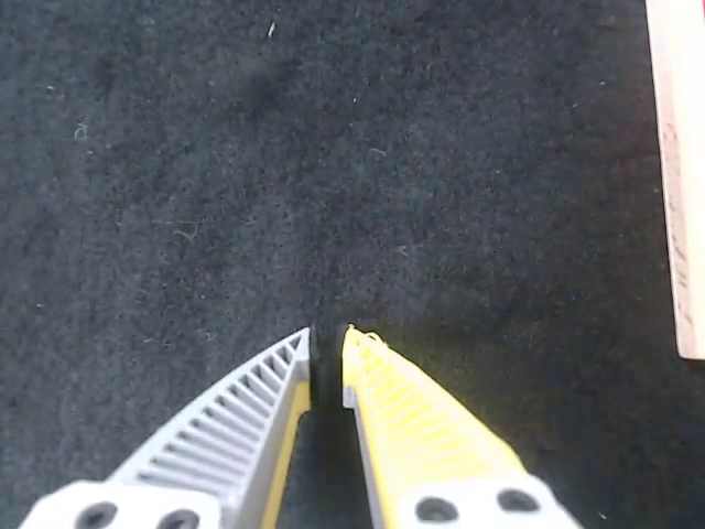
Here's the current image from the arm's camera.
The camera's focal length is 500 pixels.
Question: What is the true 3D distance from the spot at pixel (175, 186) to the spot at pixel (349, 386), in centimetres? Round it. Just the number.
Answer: 8

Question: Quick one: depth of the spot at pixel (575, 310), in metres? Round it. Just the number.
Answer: 0.14

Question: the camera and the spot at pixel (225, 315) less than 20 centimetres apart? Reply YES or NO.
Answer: YES

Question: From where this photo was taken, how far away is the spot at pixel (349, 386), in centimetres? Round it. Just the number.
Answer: 11

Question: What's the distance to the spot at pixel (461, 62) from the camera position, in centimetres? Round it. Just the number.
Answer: 15

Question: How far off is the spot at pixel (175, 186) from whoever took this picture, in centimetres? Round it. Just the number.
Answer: 15

